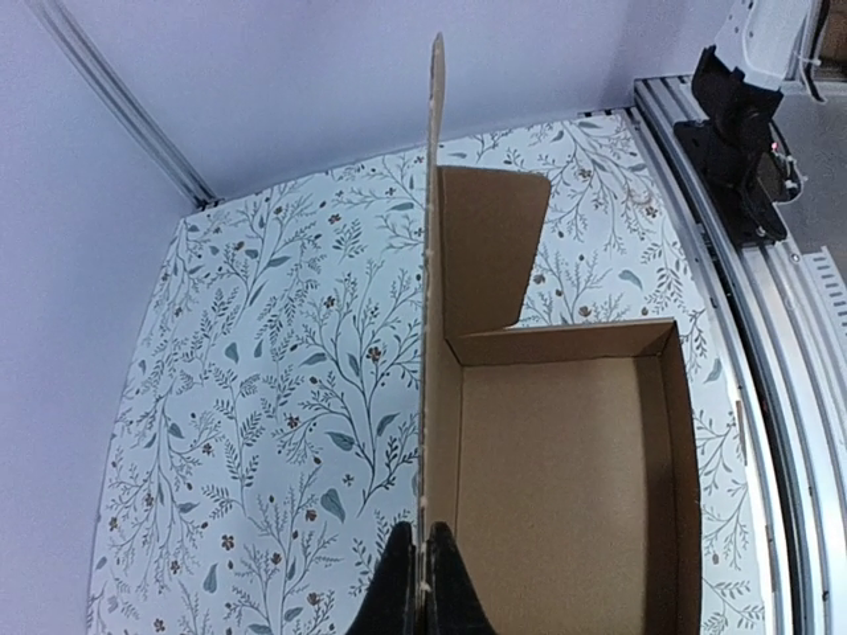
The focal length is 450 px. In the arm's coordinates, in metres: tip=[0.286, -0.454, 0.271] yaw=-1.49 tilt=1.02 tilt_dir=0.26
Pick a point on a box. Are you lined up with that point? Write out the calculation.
Box: at (560, 455)
Spot straight below the gripper: (421, 543)
Offset right in the picture ≈ 0.039 m
Offset up in the picture ≈ 0.077 m
Picture right, in the arm's axes = (cos(yaw), sin(yaw)) = (cos(-1.49), sin(-1.49)) = (0.081, -0.997)
Picture up, in the arm's axes = (-sin(yaw), cos(yaw)) = (0.997, 0.081)
Move = offset right × picture right + offset up × picture up = 0.039 × (0.081, -0.997) + 0.077 × (0.997, 0.081) = (0.080, -0.033) m
Target = tip + move = (0.286, -0.454) + (0.080, -0.033) = (0.366, -0.487) m
Distance to move = √(0.080² + (-0.033)²) = 0.087 m
Lined up (within 0.02 m)? 0.087 ≥ 0.02, so no
